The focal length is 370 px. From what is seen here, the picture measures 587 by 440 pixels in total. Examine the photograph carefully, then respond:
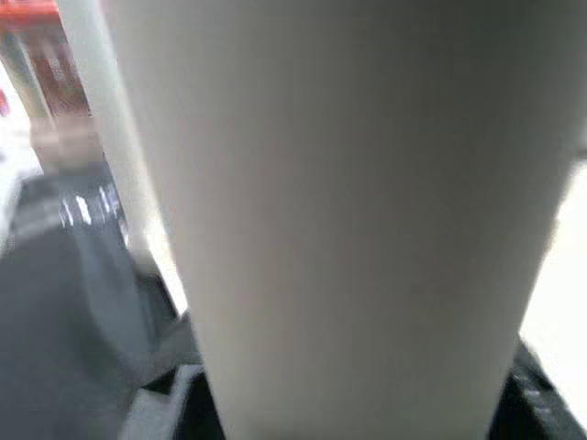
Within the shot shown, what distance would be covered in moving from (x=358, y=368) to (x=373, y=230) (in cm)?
2.2

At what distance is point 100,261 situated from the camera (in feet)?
1.140

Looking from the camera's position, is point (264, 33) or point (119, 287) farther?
point (119, 287)

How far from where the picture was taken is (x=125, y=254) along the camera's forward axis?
0.354 meters

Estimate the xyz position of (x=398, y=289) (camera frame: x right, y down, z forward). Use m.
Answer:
(0.013, 0.009, 0.045)

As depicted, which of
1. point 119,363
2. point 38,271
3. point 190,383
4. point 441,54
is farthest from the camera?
point 38,271

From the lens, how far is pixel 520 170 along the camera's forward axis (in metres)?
0.040

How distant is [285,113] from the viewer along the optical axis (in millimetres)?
38

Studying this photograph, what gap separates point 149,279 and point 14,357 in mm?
104

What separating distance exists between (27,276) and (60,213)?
0.400 ft

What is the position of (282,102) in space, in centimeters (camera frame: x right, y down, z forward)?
(-0.1, -1.1, 3.7)

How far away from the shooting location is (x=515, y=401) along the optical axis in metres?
0.063

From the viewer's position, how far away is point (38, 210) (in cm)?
45.1

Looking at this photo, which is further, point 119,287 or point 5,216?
point 5,216

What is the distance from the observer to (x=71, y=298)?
12.09 inches

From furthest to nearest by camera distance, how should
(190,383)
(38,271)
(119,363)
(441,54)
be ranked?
(38,271)
(119,363)
(190,383)
(441,54)

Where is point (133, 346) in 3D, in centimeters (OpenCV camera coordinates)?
(-11.3, 9.3, 25.9)

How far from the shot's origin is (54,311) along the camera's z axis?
0.296 metres

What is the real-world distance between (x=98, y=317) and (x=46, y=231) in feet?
0.587

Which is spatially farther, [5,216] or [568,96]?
[5,216]

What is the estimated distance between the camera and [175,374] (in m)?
0.065

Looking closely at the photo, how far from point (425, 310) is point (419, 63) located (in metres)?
0.029
